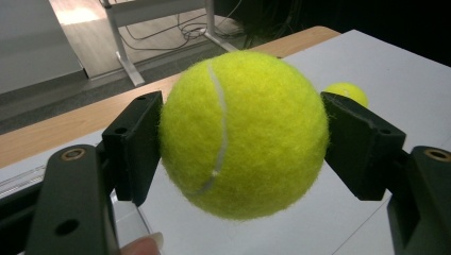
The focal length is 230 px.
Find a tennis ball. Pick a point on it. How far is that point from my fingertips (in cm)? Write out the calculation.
Where the fingertips would meet: at (235, 117), depth ≈ 10.8 cm
Tennis ball: at (243, 135), depth ≈ 7.8 cm
Forward = object depth − fingertip depth = 7.8 − 10.8 = -3.0 cm
Right of the fingertips ≈ 0.1 cm
Down from the fingertips ≈ 0.7 cm
Straight-line distance = √(forward² + right² + down²) = √((-3.0)² + 0.1² + 0.7²) = 3.1 cm
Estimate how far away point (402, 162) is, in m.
0.077
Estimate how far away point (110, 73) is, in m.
1.680
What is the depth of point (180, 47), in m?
1.983
